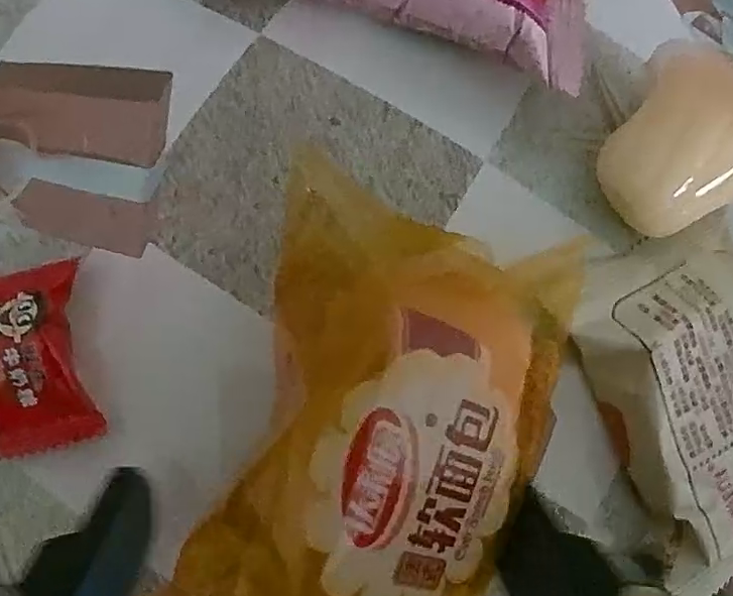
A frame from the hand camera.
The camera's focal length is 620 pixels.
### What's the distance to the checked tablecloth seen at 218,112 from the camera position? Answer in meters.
Approximately 0.142 meters.

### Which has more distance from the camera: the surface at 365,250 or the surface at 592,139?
The surface at 592,139.

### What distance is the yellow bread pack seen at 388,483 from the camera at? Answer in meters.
Approximately 0.087 meters.

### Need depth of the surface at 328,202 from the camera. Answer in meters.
Approximately 0.107 meters.

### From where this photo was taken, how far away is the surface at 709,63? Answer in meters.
Approximately 0.120 meters.

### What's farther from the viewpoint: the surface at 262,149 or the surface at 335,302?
The surface at 262,149.

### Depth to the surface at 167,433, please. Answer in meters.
Approximately 0.126 meters.

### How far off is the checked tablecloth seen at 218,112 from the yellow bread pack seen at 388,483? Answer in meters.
Approximately 0.099 meters.

